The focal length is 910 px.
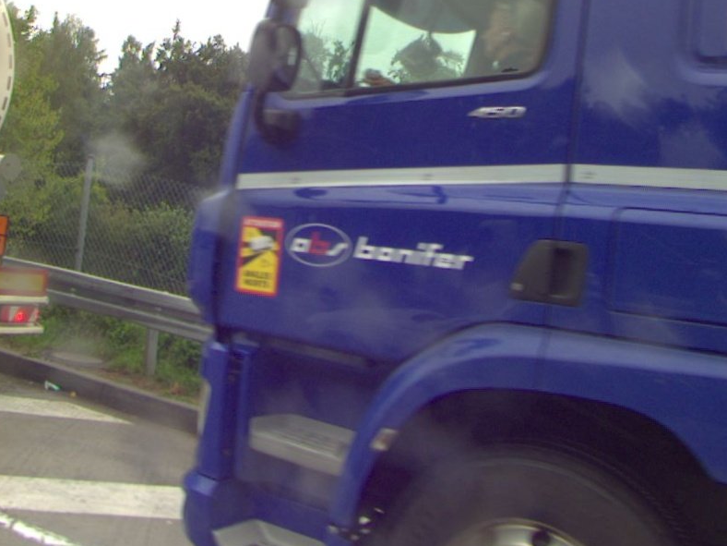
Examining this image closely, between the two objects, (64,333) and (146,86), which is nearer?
(64,333)

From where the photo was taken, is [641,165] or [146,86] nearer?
[641,165]

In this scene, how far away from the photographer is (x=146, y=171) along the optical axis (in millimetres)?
60784

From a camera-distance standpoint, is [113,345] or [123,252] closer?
[113,345]

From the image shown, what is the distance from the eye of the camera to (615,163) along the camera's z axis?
8.36 ft

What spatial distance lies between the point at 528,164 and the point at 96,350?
6.54 metres

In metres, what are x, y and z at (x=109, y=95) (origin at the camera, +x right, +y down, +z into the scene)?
(-20.73, -13.84, 71.70)

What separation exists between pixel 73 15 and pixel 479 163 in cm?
7499

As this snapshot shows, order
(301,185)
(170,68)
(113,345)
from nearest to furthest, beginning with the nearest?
(301,185) → (113,345) → (170,68)

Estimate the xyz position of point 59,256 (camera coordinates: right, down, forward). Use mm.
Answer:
(-14645, -763, 42452)

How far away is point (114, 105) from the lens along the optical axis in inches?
2790

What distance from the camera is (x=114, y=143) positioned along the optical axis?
63.6 metres

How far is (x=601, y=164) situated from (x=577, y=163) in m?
0.08

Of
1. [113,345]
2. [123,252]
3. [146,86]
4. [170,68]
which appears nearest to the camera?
[113,345]

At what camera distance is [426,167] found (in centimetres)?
272

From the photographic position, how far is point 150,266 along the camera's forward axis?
41.5m

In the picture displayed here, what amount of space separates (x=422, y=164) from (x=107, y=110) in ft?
234

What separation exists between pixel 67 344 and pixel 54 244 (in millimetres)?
36330

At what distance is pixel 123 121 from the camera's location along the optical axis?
64.5 m

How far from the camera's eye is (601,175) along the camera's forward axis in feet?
8.34

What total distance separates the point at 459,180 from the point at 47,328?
691 cm

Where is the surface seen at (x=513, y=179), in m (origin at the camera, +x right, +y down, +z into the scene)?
(0.42, -0.26, 2.65)

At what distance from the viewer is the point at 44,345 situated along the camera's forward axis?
26.9 ft
